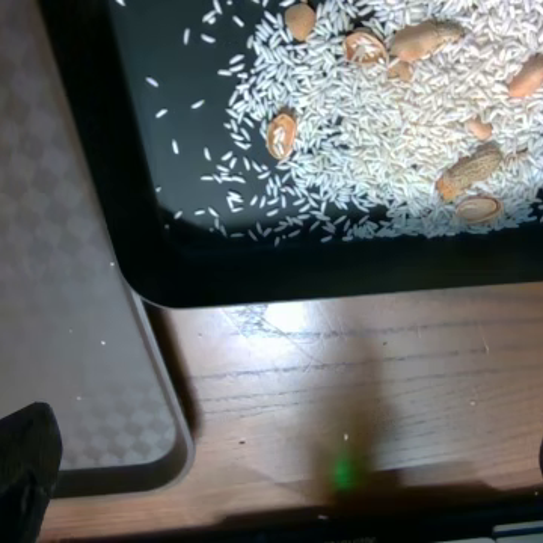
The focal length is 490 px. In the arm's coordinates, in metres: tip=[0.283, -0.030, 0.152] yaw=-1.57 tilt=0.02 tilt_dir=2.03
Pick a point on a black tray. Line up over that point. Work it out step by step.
Black tray: at (189, 269)
Where the gripper would land: (301, 201)
Error right in the image ≈ -0.058 m
Error up in the image ≈ -0.035 m
Image right, in the arm's axes = (cos(yaw), sin(yaw)) = (cos(-1.57), sin(-1.57)) = (0.001, -1.000)
Image up, in the arm's axes = (-sin(yaw), cos(yaw)) = (1.000, 0.001)
Move = error right × image right + error up × image up = -0.058 × (0.001, -1.000) + (-0.035) × (1.000, 0.001) = (-0.035, 0.058) m
Target = tip + move = (0.283, -0.030) + (-0.035, 0.058) = (0.248, 0.028) m
Length of the move = √((-0.035)² + 0.058²) = 0.068 m
Already lined up (within 0.02 m)? 0.068 ≥ 0.02, so no
